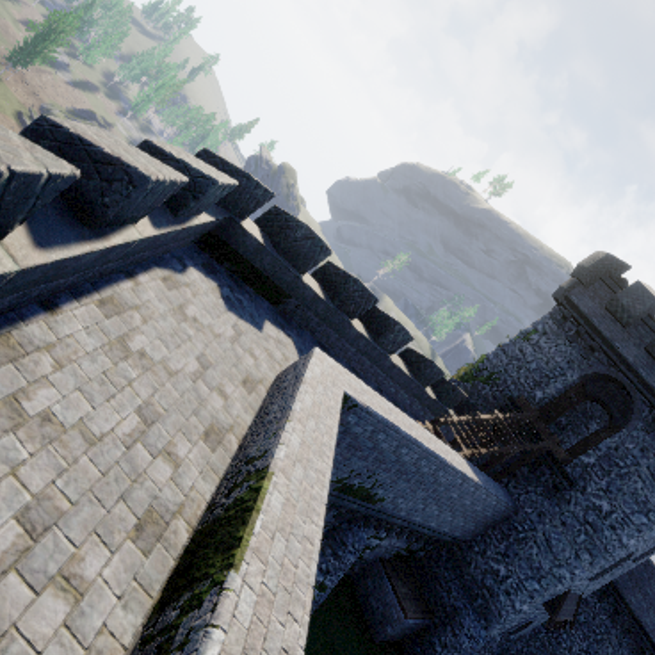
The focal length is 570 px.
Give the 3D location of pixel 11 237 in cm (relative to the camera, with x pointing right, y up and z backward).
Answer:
(-271, 79, -496)

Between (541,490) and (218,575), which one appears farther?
(541,490)

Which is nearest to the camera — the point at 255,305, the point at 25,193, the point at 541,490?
the point at 25,193

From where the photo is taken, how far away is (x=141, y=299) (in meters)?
8.82

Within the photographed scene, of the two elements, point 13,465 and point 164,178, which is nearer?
point 13,465

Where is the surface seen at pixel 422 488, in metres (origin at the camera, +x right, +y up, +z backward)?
(2.94, -4.84, -17.71)

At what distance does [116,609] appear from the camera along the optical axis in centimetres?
507

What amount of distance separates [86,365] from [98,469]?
132cm

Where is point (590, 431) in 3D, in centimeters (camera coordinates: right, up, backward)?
(1490, -579, -3223)

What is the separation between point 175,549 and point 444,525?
1742cm

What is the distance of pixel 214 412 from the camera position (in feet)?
28.4

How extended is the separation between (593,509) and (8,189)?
24.8 metres

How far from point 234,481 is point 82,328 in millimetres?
2627

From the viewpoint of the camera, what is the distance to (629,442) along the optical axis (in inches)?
928

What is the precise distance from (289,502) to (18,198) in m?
4.14

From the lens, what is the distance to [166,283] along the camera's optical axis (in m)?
10.0

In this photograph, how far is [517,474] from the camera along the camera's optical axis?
25.3 metres

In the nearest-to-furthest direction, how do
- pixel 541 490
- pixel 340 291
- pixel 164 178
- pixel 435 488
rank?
pixel 164 178 → pixel 340 291 → pixel 435 488 → pixel 541 490

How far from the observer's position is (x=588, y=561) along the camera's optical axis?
2283 cm

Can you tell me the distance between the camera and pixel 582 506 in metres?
23.6

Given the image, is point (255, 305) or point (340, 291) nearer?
point (255, 305)

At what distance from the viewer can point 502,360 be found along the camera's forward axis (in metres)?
27.5

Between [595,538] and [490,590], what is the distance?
4744mm
